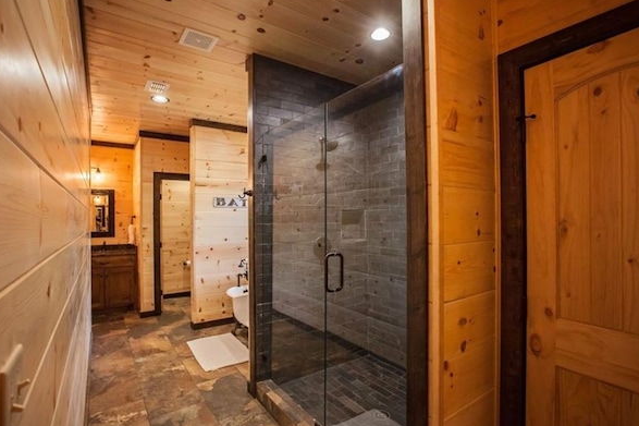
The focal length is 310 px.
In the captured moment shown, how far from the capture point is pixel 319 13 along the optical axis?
2064mm

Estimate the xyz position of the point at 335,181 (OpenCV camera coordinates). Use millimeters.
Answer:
(160, -309, 3038)

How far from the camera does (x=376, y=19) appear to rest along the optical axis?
2.13m

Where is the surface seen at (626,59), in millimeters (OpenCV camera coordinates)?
(1062, -530, 1080)

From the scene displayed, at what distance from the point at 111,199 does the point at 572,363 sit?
6.17 meters

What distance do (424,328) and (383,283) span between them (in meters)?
1.89

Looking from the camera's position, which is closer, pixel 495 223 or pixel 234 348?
pixel 495 223

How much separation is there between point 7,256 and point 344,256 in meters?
2.79

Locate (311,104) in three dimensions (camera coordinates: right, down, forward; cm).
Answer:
(-7, -101, 289)

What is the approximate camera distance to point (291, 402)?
2.29 meters

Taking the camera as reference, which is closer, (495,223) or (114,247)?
(495,223)

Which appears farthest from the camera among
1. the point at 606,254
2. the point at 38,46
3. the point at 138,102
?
the point at 138,102

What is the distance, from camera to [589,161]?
117cm

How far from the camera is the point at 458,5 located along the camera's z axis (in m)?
1.27

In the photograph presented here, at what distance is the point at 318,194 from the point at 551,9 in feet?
6.64

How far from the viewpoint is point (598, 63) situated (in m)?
1.14

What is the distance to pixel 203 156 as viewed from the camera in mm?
4158

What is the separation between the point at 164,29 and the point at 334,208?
1.93 metres

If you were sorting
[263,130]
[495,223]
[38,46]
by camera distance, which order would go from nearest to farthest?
[38,46] < [495,223] < [263,130]

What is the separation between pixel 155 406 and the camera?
7.99ft

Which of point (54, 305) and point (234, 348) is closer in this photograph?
point (54, 305)

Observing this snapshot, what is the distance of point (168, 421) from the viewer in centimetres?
227

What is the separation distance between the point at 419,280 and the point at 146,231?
465 centimetres
